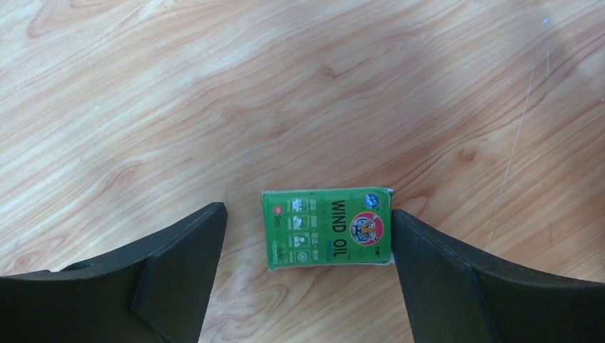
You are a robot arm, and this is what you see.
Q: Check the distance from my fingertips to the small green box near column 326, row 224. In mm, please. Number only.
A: 16
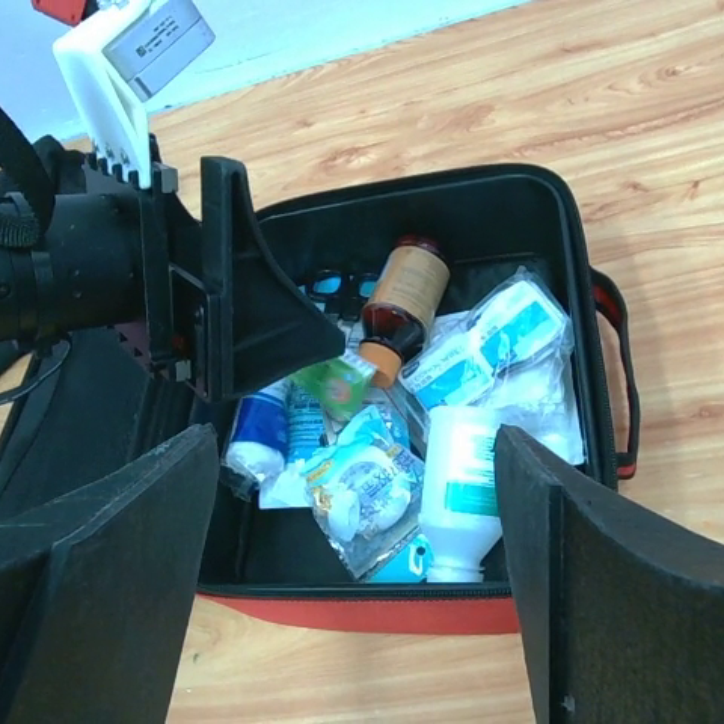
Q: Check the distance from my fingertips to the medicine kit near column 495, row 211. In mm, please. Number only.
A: 298
